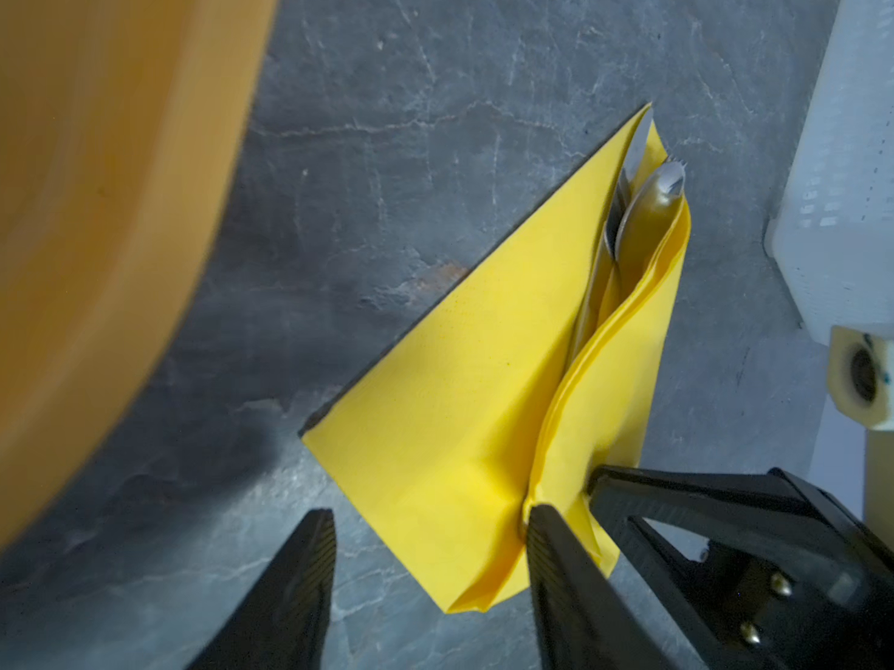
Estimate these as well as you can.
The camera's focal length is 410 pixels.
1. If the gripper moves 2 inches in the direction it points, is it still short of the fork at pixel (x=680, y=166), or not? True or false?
true
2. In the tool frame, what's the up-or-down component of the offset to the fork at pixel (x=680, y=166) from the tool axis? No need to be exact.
up by 2 inches
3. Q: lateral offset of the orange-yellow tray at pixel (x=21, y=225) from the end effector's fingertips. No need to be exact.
left by 3 inches
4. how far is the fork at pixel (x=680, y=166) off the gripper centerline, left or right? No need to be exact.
right by 5 inches
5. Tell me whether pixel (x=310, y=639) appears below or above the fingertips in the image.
below
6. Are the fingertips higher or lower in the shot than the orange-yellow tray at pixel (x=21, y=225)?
lower
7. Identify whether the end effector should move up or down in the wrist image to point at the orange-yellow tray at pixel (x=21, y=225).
up
